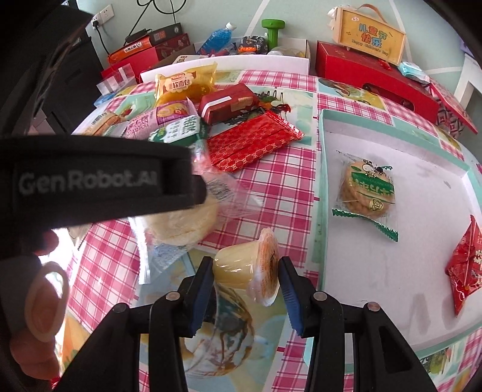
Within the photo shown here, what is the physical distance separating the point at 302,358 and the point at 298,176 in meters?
0.15

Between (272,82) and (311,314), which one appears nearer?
(311,314)

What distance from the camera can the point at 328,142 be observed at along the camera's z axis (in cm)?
18.2

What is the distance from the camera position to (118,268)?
137mm

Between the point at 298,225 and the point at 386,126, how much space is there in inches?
6.69

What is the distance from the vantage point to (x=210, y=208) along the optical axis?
0.12 meters

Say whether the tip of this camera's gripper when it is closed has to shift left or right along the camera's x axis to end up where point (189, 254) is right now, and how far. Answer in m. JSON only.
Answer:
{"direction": "left", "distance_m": 0.044}

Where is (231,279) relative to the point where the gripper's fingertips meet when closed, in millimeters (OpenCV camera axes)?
(-9, 2, -24)

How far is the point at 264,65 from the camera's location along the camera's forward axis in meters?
0.28

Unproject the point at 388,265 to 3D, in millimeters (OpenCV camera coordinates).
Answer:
(119, 43, 114)

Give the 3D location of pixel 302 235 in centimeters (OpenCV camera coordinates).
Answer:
(4.5, 1.8, 13.9)

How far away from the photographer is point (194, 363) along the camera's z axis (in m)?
0.10

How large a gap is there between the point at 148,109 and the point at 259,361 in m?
0.37

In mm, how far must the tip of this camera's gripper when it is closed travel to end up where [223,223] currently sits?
39

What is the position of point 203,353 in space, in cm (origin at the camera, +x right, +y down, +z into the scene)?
(-2.9, 10.1, 10.3)

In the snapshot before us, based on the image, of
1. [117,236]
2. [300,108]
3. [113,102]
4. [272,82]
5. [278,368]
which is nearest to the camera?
[278,368]

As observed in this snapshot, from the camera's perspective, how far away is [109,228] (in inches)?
6.19

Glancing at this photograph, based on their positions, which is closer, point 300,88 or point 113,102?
point 300,88

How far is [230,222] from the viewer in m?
0.15

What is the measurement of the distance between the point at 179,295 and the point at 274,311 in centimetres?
7.1

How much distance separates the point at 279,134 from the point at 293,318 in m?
0.17

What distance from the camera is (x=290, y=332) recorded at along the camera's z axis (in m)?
0.11

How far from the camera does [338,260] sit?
125mm

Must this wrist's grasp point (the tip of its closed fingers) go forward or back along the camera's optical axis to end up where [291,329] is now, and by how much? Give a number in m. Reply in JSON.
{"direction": "back", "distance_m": 0.021}

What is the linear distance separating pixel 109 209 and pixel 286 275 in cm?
8.9

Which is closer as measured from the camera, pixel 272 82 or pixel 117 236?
pixel 117 236

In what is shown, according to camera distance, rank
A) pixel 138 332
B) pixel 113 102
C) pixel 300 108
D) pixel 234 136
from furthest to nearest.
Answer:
pixel 113 102
pixel 300 108
pixel 234 136
pixel 138 332
